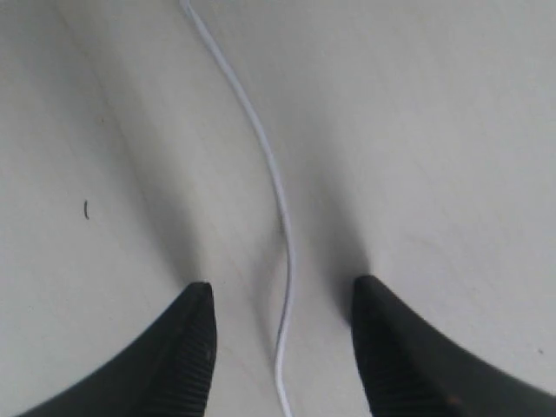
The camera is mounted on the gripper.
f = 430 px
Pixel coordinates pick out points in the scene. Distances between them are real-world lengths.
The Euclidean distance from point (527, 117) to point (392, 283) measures fifty-six millimetres.
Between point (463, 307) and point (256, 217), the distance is sixty-three millimetres.
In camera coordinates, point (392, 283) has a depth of one hundred twenty-three millimetres.
